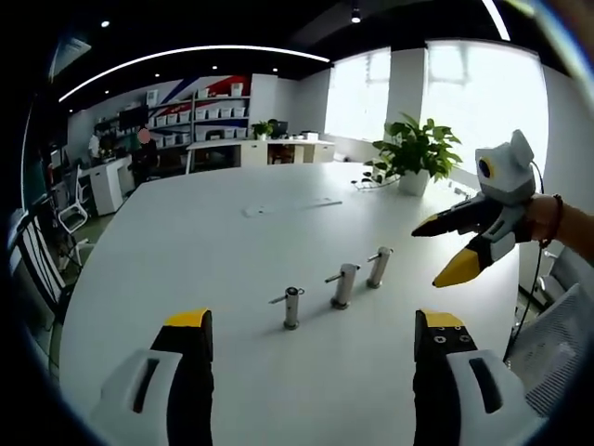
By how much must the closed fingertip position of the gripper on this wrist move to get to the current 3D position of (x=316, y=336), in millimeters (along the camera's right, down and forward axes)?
(5, 72, 91)

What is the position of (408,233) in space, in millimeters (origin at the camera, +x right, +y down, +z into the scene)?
(255, 19, 459)

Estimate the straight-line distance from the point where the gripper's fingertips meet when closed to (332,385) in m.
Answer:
0.110

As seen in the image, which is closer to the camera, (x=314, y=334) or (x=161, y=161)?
(x=314, y=334)

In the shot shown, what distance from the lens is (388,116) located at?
8.440 ft

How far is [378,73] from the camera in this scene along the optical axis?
8.467 ft

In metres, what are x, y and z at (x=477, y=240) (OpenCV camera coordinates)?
(0.174, 0.014, 0.147)

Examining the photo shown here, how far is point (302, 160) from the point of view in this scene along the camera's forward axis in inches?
140.59

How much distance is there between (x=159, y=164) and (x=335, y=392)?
469.2cm

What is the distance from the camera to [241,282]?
0.273 metres

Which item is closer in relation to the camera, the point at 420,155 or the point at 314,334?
the point at 314,334

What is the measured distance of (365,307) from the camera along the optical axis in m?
0.251

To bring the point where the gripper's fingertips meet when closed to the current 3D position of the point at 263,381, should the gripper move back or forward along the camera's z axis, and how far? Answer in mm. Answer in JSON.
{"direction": "forward", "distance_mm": 33}

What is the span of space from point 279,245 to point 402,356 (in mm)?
280

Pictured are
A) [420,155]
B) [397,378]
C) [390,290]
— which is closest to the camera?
[397,378]

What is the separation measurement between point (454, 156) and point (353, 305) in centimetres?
77.8

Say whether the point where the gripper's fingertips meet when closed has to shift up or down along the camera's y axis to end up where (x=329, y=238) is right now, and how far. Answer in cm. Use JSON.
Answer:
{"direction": "up", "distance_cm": 3.3}

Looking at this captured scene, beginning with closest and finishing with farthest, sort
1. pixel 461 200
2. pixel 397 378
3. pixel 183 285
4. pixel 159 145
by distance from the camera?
pixel 397 378 < pixel 183 285 < pixel 461 200 < pixel 159 145

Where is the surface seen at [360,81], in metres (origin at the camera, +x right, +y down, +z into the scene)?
(1.001, -2.818, 2.974)

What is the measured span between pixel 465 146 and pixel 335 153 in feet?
8.804

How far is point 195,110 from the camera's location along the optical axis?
3627mm

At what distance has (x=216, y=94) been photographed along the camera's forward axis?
149.87 inches

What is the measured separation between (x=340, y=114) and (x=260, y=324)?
434.3 centimetres

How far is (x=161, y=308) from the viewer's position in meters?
0.198

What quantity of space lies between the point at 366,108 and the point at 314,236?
3622 mm

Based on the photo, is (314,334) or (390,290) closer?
(314,334)

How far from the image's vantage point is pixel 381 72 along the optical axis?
8.198ft
